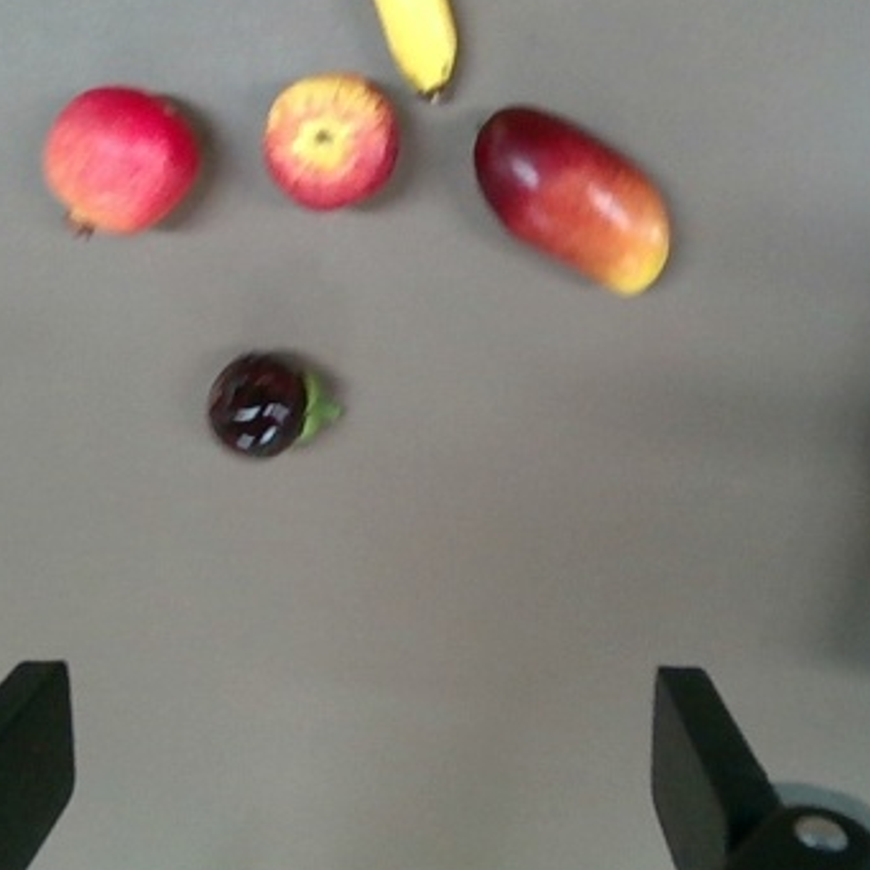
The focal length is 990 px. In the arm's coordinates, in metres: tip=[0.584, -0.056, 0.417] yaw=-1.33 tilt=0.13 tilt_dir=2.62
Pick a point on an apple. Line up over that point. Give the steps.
Apple: at (332, 123)
Going straight down, the gripper lands at: (470, 319)
Offset right in the image ≈ -0.065 m
Offset up in the image ≈ 0.113 m
Image right, in the arm's axes = (cos(yaw), sin(yaw)) = (cos(-1.33), sin(-1.33)) = (0.238, -0.971)
Image up, in the arm's axes = (-sin(yaw), cos(yaw)) = (0.971, 0.238)
Move = offset right * image right + offset up * image up = -0.065 * (0.238, -0.971) + 0.113 * (0.971, 0.238) = (0.094, 0.090) m
Goal = tip + move = (0.584, -0.056) + (0.094, 0.090) = (0.678, 0.034) m
Distance to move = sqrt(0.094^2 + 0.090^2) = 0.130 m
Lined up to begin with (within 0.02 m)? 0.130 >= 0.02, so no
